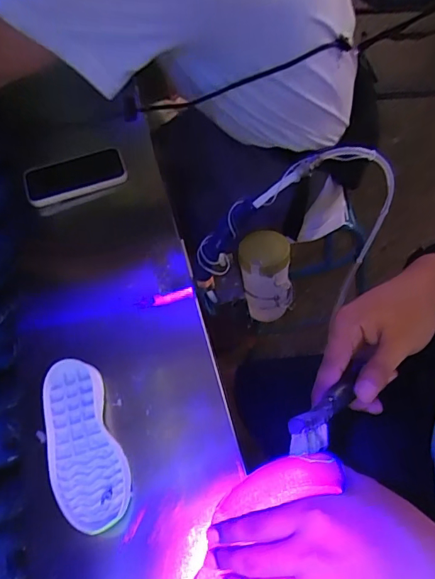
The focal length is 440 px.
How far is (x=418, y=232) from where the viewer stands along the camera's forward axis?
1.752 meters

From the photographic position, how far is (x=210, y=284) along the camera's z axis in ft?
2.010

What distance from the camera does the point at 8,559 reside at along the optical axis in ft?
1.557

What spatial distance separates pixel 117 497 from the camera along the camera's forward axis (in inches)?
17.83

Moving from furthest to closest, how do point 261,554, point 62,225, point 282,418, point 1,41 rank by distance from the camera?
point 62,225
point 282,418
point 1,41
point 261,554

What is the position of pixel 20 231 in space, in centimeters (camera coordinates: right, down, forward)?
(-34.9, -9.4, 85.5)

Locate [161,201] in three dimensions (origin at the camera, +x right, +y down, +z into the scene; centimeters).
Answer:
(-10.2, -15.7, 89.2)

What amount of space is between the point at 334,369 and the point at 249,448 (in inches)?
13.37

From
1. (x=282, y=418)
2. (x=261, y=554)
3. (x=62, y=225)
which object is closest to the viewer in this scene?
(x=261, y=554)

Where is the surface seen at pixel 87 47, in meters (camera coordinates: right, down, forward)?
(-0.151, -0.281, 0.605)

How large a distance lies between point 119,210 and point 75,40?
34.3 centimetres

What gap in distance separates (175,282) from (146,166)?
27.9 cm

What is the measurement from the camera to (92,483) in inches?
18.43

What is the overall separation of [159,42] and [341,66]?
0.261 meters

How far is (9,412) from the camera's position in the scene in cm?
58.5

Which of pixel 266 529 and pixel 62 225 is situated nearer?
pixel 266 529

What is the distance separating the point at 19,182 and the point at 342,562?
816 millimetres

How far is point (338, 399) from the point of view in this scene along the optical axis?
12.68 inches

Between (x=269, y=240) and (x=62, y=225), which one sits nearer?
(x=269, y=240)

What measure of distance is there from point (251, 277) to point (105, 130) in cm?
30.1

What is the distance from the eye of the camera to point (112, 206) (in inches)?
35.16

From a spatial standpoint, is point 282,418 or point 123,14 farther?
point 282,418

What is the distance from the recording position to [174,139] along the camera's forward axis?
102.0 centimetres
